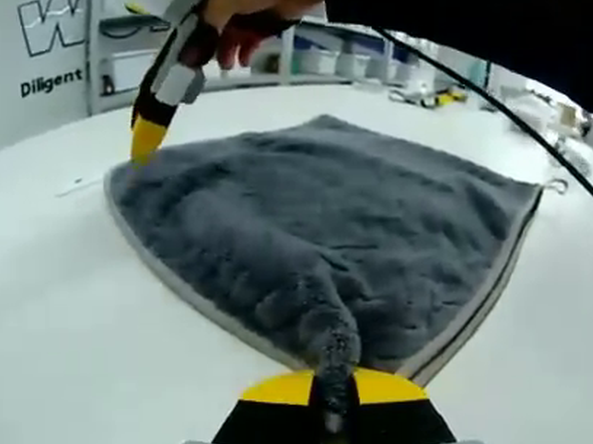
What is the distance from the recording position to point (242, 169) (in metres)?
0.29

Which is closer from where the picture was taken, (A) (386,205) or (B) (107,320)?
(B) (107,320)

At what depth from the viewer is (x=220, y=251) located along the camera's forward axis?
180 mm

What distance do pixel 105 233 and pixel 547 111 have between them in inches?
46.08

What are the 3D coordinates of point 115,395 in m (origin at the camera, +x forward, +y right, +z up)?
(0.105, -0.084, -0.075)

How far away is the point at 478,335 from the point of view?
0.454ft

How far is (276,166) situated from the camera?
29.5 cm

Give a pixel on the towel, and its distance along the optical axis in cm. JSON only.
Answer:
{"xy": [325, 236], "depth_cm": 19.0}

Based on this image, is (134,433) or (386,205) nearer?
(134,433)

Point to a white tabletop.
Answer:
(19, 338)

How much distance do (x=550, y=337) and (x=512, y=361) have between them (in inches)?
1.62

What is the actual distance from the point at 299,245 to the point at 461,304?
98 millimetres

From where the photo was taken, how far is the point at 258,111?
2.179 ft

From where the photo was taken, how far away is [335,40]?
3.08m

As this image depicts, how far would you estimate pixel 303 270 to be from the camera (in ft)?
0.52

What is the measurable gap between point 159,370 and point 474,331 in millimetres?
163

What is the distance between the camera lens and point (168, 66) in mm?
206

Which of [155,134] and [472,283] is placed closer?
[472,283]

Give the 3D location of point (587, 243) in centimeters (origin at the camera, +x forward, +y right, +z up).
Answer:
(22.5, 31.5, -2.0)
